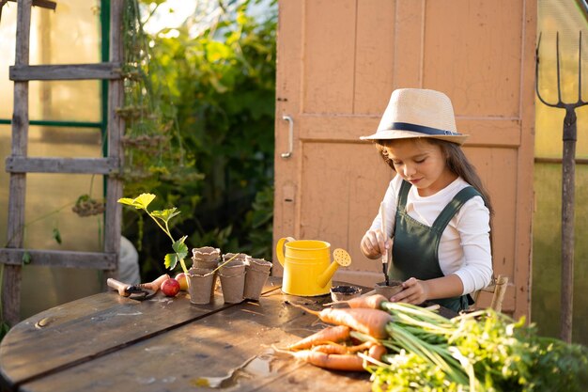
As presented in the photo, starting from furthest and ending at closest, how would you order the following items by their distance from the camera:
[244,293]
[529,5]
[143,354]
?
[529,5]
[244,293]
[143,354]

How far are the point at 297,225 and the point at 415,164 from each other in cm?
172

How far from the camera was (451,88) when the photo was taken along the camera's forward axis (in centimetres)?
399

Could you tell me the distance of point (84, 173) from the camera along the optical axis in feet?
13.8

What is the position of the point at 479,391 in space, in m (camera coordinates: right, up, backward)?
(0.39, -0.41, -1.46)

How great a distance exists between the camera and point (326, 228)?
419 cm

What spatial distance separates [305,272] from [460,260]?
61 cm

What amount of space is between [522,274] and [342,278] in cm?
103

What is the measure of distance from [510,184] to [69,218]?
272 centimetres

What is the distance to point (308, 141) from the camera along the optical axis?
418cm

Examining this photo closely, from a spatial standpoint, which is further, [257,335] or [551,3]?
[551,3]

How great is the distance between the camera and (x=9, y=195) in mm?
4160

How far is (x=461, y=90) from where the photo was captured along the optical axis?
157 inches

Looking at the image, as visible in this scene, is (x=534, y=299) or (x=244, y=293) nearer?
(x=244, y=293)

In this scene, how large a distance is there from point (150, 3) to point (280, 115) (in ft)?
5.45

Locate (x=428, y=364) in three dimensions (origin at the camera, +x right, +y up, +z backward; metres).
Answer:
(0.31, -0.38, -1.58)

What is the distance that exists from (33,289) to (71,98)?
1.25m

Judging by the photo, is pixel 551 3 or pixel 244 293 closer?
pixel 244 293

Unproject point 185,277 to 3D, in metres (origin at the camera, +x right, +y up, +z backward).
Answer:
(-0.39, -0.29, -2.49)

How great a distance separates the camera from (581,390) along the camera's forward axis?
4.88ft

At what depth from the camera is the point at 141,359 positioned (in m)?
1.82

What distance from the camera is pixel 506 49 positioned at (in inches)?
154

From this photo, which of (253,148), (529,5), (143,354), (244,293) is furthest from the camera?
(253,148)
